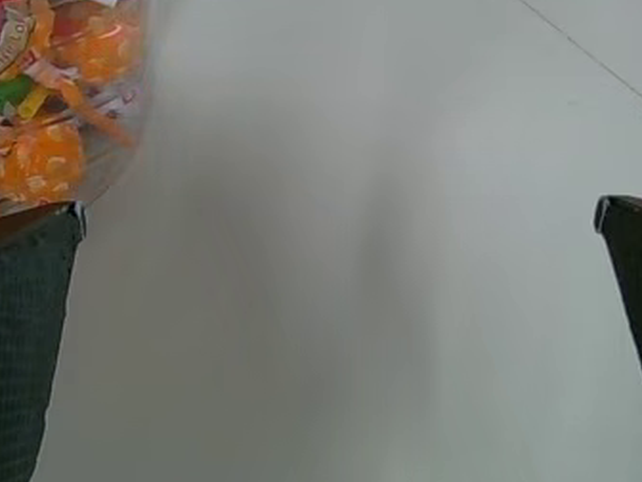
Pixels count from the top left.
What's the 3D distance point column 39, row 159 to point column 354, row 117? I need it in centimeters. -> Just about 10.6 centimetres.
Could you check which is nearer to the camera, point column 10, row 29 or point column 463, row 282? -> Pretty sure it's point column 10, row 29.
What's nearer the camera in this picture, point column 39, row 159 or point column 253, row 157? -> Going with point column 39, row 159.
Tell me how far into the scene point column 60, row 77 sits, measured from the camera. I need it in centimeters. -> 15.5 centimetres from the camera.
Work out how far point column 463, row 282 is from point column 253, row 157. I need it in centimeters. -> ~6.9 centimetres
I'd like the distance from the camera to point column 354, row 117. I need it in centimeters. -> Its depth is about 23.9 centimetres.
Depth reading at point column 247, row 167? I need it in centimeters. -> 21.3 centimetres from the camera.
